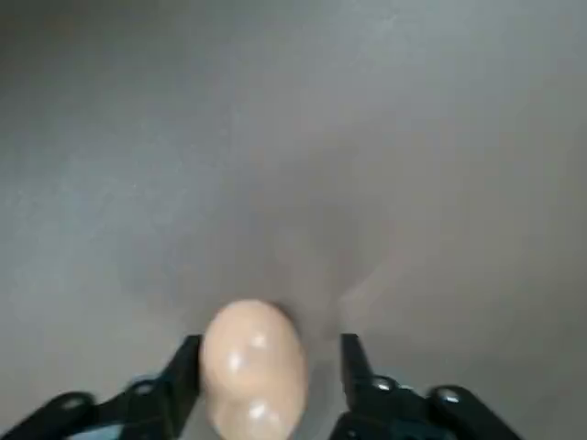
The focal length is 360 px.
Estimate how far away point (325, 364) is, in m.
0.171
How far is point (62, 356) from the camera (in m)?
0.161
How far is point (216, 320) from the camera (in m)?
0.136
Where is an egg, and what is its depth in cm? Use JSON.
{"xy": [253, 371], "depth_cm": 12.4}
